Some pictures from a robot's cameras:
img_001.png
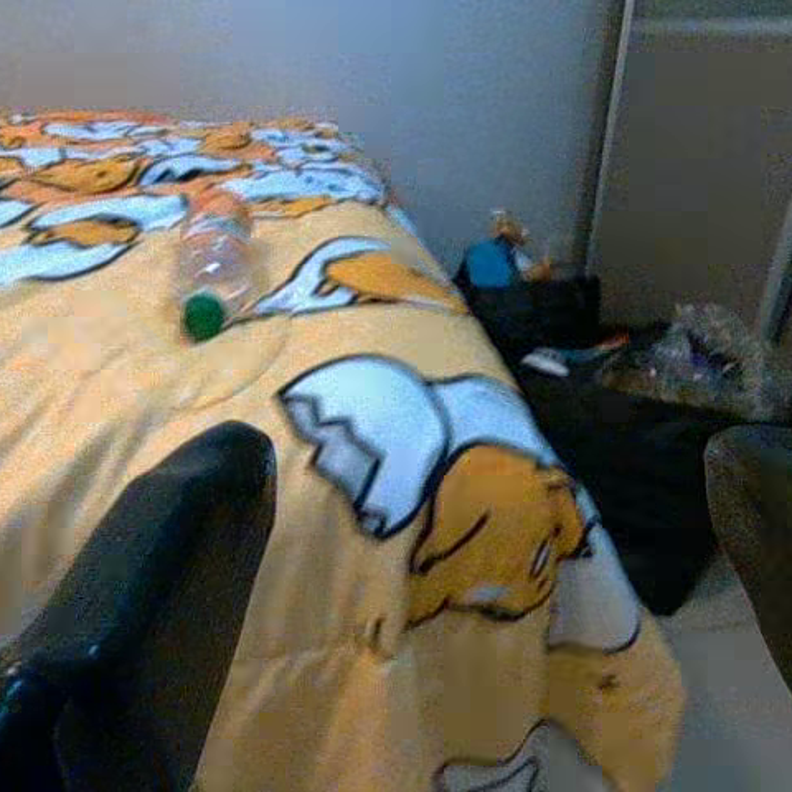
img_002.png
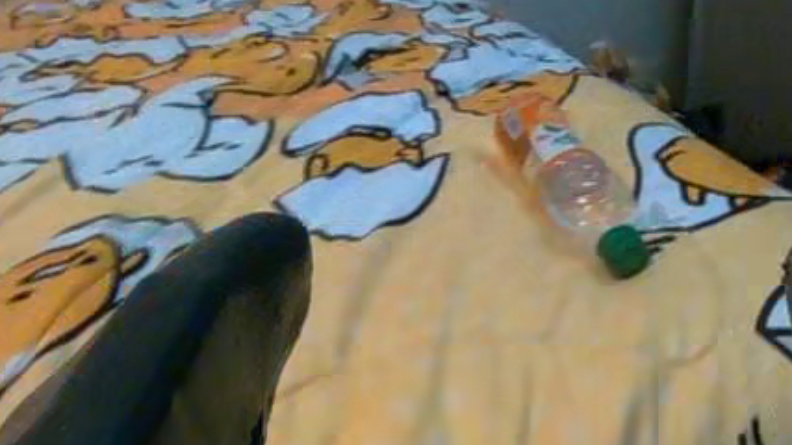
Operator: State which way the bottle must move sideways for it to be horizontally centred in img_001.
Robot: right
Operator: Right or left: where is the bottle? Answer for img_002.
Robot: right
